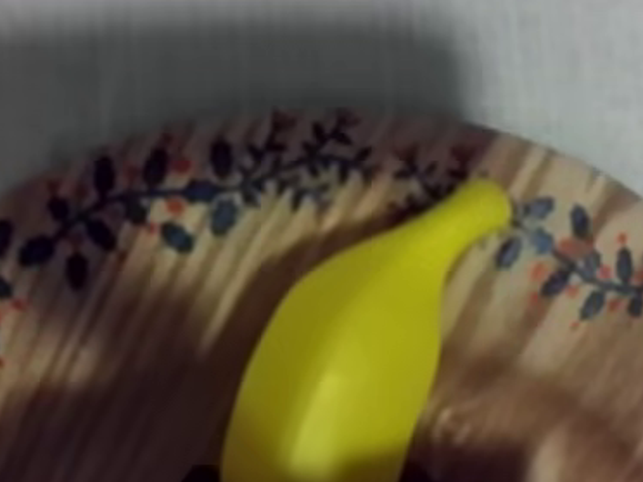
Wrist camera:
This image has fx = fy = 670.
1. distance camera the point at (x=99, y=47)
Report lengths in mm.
158 mm.
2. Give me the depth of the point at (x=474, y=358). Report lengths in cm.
15.8 cm.
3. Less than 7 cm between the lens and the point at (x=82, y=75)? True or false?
False.
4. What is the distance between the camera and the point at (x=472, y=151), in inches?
5.9 in.
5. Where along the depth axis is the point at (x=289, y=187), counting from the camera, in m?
0.148 m.
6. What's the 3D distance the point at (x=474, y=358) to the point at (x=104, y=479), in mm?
96 mm.
